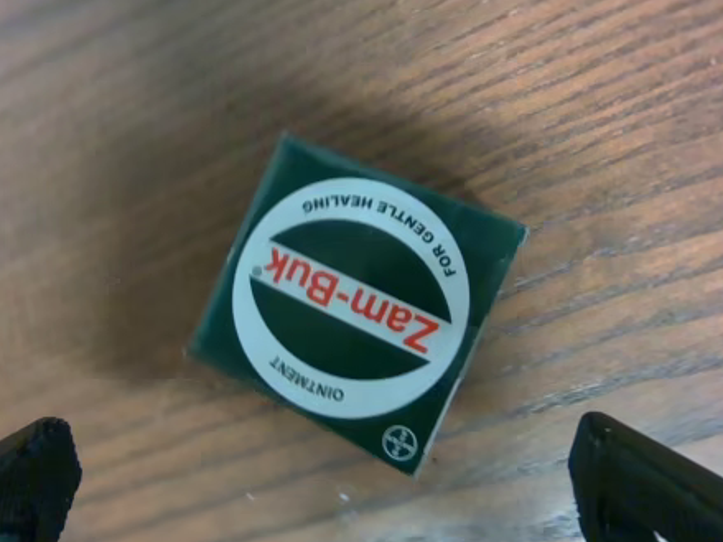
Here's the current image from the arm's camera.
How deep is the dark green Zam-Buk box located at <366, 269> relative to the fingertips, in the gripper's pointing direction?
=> 4.0 cm or so.
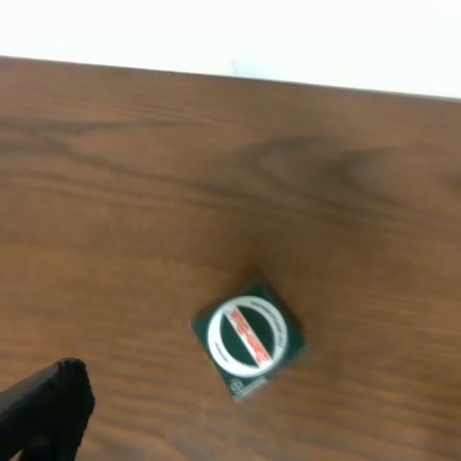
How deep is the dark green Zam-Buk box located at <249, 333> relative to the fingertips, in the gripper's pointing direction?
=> 16.3 cm or so.
